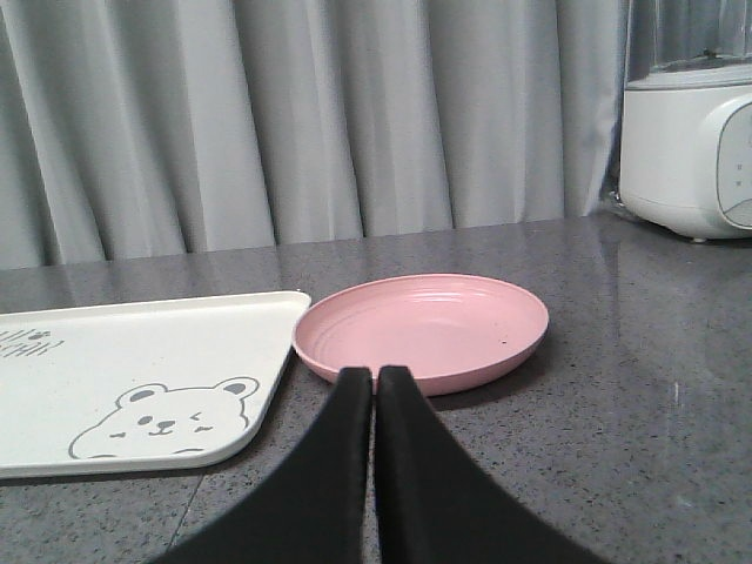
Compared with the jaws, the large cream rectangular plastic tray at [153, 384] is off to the left.
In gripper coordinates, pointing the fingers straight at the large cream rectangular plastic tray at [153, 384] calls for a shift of 16.7 cm to the left and 17.6 cm down.
